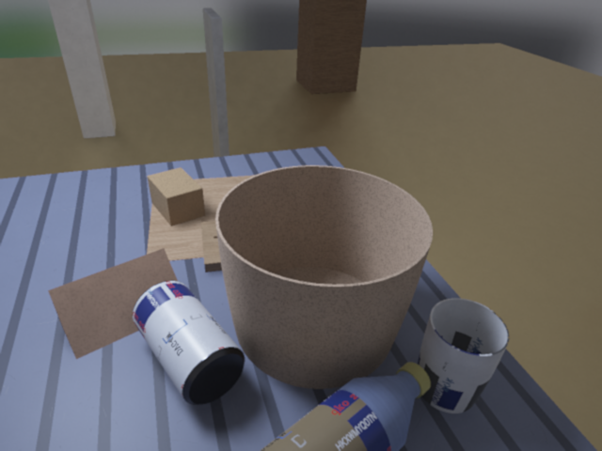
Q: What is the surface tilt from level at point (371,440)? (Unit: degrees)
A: 40
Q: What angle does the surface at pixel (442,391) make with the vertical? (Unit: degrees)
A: 4
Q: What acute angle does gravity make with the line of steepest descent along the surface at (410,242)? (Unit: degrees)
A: 4
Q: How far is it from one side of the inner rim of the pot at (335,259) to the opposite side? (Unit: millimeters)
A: 205
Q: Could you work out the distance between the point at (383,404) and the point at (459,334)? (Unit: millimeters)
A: 138
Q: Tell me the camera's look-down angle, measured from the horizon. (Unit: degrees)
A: 35
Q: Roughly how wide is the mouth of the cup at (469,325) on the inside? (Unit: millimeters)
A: 66
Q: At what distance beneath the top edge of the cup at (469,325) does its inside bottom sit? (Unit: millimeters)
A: 88
